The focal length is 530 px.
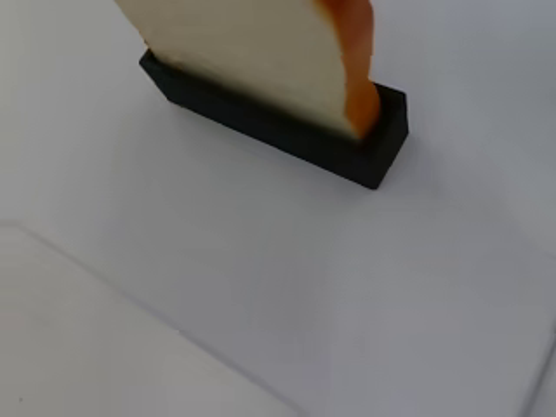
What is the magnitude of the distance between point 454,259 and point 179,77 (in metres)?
0.15

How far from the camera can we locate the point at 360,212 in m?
0.22

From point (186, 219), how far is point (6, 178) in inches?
4.29

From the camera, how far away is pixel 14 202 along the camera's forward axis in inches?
10.72

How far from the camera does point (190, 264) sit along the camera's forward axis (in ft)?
0.77

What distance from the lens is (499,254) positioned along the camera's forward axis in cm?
20.8

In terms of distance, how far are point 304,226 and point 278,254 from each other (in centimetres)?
1.6

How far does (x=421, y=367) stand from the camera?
0.655ft

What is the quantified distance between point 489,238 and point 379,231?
4.3 cm

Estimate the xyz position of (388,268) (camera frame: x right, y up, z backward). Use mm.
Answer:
(43, -24, -212)

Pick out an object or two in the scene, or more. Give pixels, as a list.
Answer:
- slice (252,52)
- black holder (287,131)

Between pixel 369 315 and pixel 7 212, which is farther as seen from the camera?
pixel 7 212

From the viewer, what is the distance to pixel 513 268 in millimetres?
205

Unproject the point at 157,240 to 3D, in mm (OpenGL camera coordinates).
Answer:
(-57, -15, -243)

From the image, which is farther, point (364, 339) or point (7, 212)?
point (7, 212)

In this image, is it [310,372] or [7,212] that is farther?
[7,212]

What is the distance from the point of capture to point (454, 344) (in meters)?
0.20

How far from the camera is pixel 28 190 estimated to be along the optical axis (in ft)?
0.89
